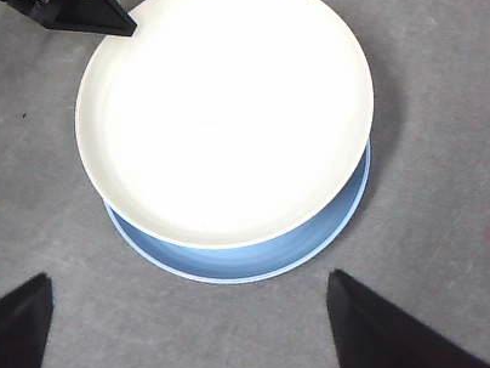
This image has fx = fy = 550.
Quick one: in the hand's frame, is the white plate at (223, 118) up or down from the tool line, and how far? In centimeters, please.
Down 4.8 cm
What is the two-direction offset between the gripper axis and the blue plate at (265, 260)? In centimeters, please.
Right 5.1 cm, down 12.8 cm
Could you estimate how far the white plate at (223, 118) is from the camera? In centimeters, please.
40.8 cm
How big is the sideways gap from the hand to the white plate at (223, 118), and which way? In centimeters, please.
Right 2.6 cm
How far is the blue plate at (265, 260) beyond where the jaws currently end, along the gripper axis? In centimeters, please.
21.8 cm
